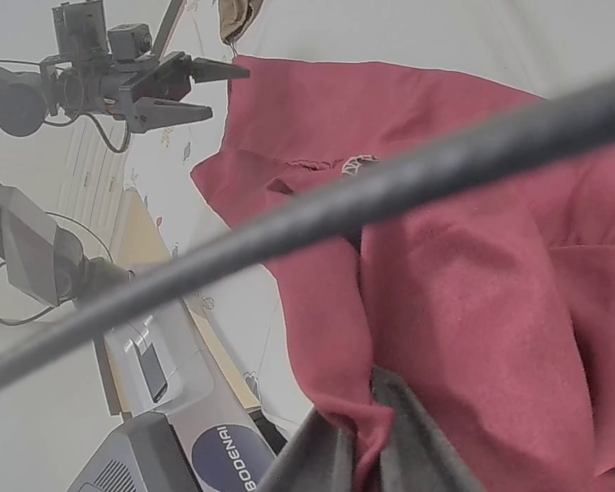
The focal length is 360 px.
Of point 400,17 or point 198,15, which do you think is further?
point 198,15

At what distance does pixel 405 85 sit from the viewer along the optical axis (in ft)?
0.900

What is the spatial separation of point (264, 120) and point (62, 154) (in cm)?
247.8

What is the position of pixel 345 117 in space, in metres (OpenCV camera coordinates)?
(0.034, -0.122, 0.330)

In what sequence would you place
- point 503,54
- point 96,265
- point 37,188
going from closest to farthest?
point 503,54 → point 96,265 → point 37,188

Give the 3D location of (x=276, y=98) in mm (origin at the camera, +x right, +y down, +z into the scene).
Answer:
(-40, -174, 413)

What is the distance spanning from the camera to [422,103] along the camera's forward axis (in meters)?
0.254

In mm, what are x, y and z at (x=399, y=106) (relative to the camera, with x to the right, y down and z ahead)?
(74, -114, 277)

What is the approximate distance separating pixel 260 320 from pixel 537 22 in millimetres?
394

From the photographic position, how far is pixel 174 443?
1.039 feet

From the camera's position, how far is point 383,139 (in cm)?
28.5

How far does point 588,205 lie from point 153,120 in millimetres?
361

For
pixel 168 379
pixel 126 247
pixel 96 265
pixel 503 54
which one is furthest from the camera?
pixel 126 247

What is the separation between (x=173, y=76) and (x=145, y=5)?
2.774m

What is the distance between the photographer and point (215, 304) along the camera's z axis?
1.686 ft

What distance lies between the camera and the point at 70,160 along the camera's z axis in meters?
2.280

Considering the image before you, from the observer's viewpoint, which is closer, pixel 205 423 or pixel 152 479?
pixel 152 479

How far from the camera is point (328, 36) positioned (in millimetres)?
377

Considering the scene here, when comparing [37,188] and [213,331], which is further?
[37,188]

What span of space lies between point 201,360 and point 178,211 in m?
0.326

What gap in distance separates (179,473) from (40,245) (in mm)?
333

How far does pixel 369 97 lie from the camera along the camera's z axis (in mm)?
307

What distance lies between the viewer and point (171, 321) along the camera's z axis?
0.500 meters
